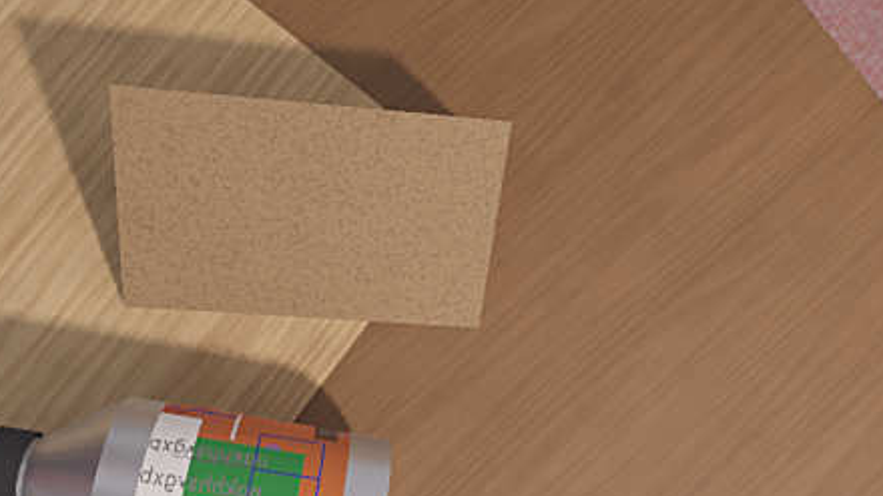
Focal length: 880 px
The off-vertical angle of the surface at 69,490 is 54 deg.
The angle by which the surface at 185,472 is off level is 25 deg.
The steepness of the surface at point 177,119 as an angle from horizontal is 31 deg.
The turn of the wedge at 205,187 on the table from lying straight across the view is 3 deg.
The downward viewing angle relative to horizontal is 80 deg.
